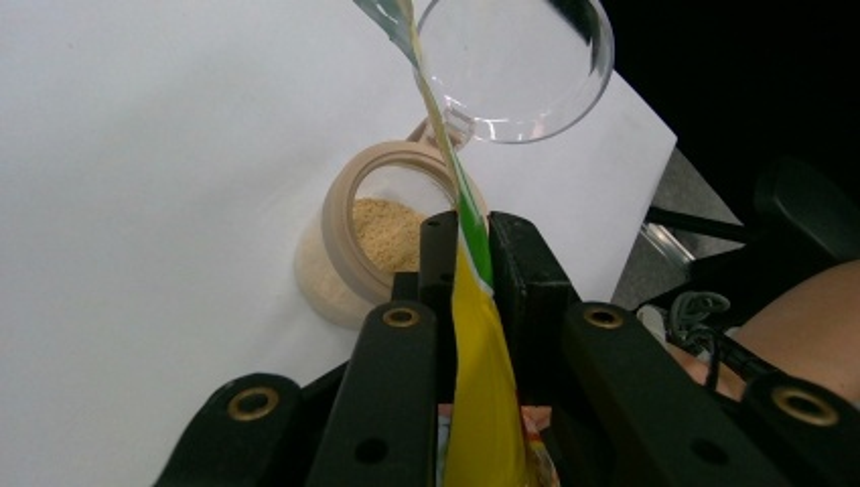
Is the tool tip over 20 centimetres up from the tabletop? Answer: No.
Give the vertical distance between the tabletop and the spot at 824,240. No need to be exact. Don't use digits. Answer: Ten centimetres.
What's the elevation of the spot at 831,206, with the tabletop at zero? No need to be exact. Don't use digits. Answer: Ten centimetres.
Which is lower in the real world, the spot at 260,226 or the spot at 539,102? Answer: The spot at 260,226.
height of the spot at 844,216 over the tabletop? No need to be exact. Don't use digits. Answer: Ten centimetres.
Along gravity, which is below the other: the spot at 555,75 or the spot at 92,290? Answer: The spot at 92,290.
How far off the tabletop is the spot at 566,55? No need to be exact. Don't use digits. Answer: Sixteen centimetres.
